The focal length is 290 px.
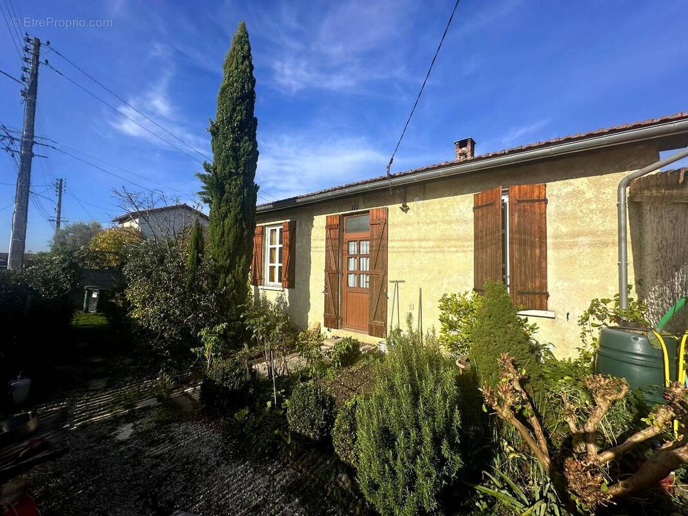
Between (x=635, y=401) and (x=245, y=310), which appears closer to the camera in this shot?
(x=635, y=401)

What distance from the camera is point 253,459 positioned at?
2.99 metres

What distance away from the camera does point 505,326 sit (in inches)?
116

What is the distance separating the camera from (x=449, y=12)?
3.96 meters

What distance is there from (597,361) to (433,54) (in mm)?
4745

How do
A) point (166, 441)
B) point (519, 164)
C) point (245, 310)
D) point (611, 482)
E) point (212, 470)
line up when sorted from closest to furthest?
point (611, 482) < point (212, 470) < point (166, 441) < point (519, 164) < point (245, 310)

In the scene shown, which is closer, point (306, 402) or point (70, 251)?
point (306, 402)

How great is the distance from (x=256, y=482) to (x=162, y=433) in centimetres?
169

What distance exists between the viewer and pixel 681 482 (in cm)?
211

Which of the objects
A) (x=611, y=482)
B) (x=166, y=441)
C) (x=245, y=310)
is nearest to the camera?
(x=611, y=482)

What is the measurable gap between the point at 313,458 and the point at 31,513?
207 centimetres

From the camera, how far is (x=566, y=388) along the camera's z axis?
272 centimetres

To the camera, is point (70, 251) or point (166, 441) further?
point (70, 251)

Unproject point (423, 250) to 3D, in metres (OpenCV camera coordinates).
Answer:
(1.47, -0.14, 5.31)

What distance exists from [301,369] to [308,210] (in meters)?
4.12

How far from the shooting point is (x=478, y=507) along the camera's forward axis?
7.00 feet

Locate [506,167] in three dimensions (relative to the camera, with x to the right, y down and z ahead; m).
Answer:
(2.51, -1.39, 4.39)

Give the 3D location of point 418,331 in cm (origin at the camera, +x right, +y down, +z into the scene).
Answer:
(111, 109, 425)

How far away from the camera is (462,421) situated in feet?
7.81

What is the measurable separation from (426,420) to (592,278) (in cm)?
326

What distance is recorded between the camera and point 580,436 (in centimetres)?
196

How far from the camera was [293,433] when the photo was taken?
10.2ft

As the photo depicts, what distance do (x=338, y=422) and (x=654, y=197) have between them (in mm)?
4306
